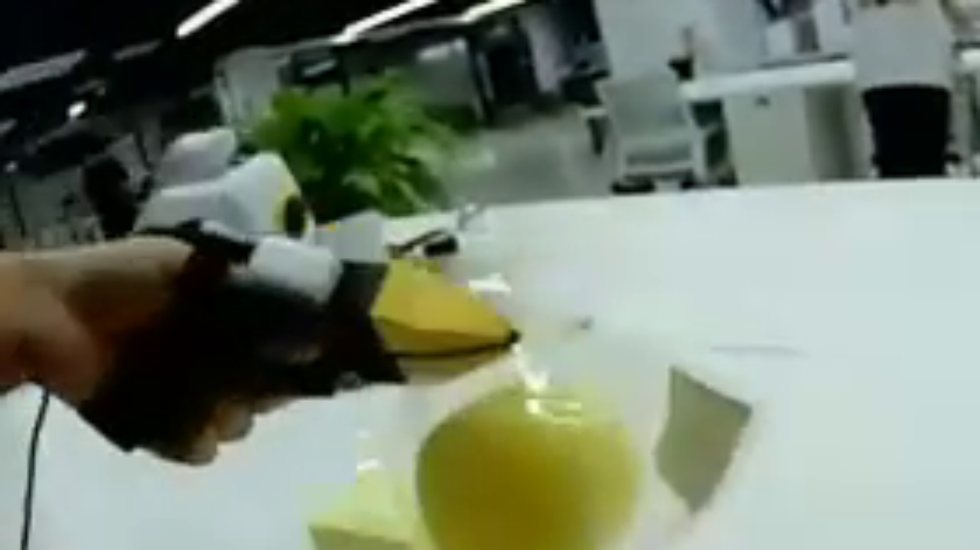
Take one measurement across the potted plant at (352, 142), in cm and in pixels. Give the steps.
Physical span ≈ 18.8 cm
Opposite edges: (349, 90), (359, 223)
Span in the image = √((359 − 349)² + (223 − 90)²) = 133 px
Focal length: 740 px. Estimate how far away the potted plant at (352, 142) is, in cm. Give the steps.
Distance from the camera = focal length × physical span ÷ span in the image = 740 × 18.8 ÷ 133 = 104.6 cm
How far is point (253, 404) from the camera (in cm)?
30.5
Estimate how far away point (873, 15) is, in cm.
222.0
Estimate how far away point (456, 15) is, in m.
5.169
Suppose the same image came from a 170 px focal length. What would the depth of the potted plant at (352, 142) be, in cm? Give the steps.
Distance from the camera = focal length × physical span ÷ span in the image = 170 × 18.8 ÷ 133 = 24.0 cm
